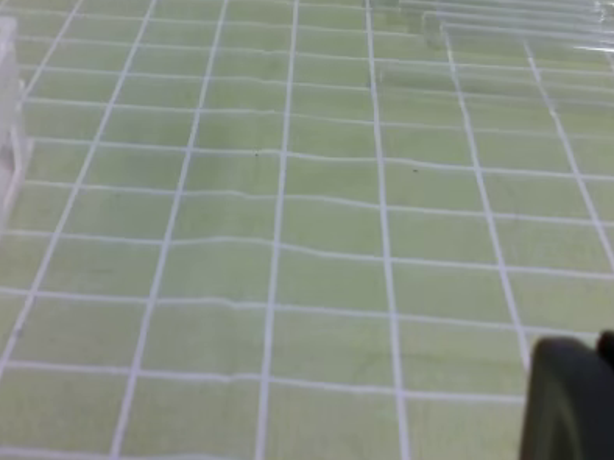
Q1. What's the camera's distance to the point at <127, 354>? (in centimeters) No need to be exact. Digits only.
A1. 34

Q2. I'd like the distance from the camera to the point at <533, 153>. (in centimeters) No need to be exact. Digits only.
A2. 49

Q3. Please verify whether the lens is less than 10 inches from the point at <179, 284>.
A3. No

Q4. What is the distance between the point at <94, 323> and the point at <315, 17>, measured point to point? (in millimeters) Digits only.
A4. 331

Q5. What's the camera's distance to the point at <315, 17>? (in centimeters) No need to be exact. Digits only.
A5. 62

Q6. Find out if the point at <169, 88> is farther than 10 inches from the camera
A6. Yes

